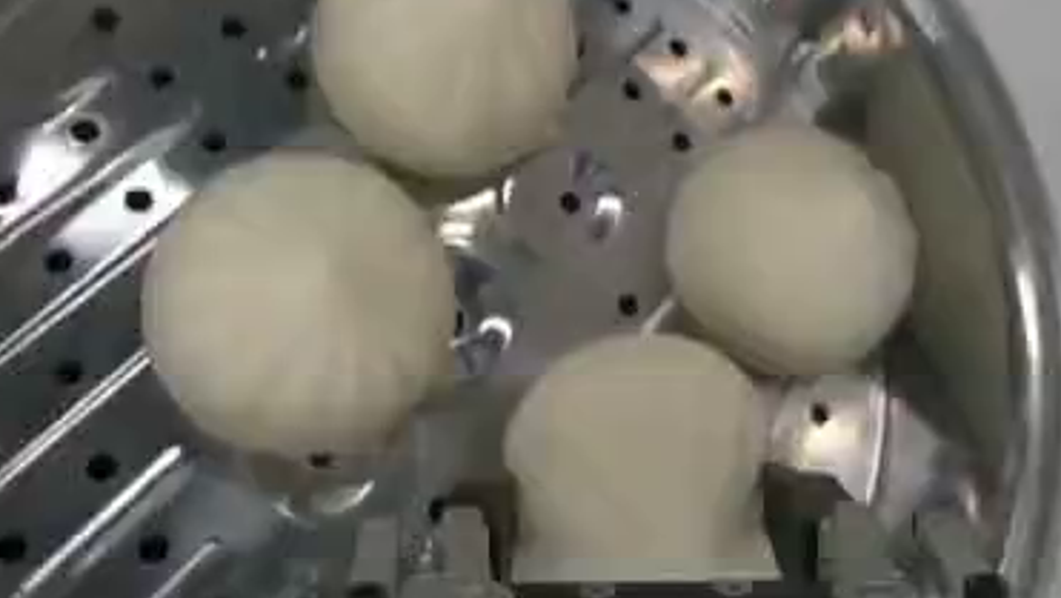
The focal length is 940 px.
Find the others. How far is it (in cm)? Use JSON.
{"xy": [293, 299], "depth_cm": 20.9}
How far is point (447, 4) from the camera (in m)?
0.236
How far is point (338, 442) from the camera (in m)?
0.220
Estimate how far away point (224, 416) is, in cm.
21.2
